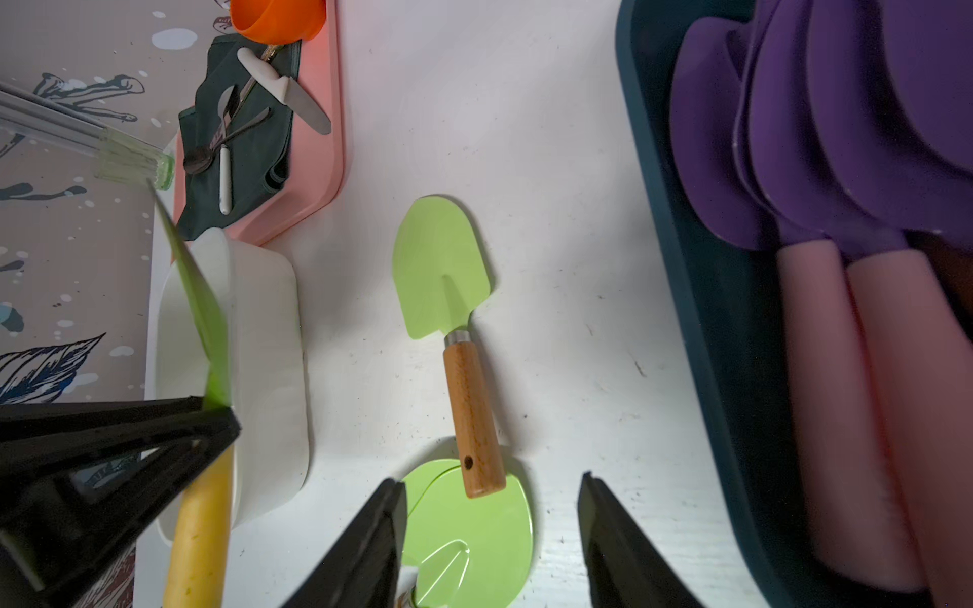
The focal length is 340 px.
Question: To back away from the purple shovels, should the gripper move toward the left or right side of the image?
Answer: Left

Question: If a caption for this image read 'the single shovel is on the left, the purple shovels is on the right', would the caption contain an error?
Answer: No

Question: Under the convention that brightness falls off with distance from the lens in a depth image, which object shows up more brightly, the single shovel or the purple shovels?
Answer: The purple shovels

